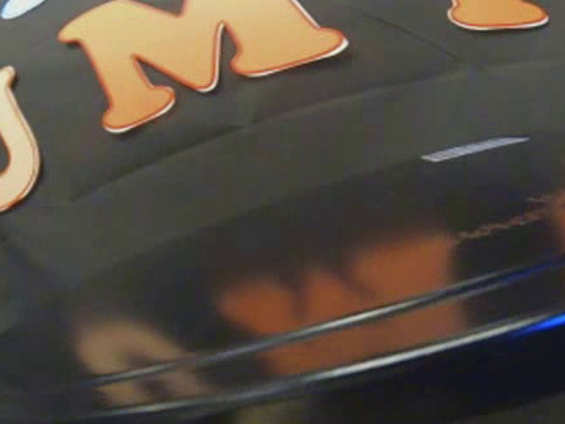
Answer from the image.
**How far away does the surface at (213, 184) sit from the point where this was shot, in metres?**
Approx. 0.629 m.

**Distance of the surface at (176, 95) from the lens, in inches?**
Approx. 23.3 in.

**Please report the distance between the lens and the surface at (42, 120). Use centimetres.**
Approx. 62.5 cm.

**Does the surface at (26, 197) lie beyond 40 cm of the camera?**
Yep.

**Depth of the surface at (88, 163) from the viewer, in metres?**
Approx. 0.641 m.

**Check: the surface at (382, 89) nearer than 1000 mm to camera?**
Yep.

